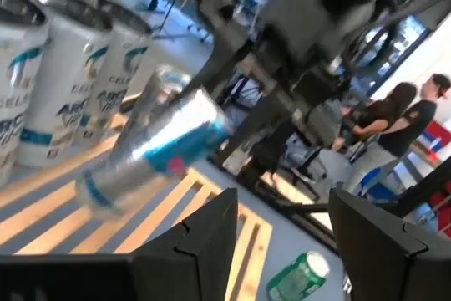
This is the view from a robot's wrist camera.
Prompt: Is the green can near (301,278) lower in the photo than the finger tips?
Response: yes

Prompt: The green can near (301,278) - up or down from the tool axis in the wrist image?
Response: down

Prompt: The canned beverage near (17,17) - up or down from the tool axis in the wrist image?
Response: up

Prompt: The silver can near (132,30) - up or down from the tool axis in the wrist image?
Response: up

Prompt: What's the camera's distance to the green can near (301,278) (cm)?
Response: 48.5 centimetres

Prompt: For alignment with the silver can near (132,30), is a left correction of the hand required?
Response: yes

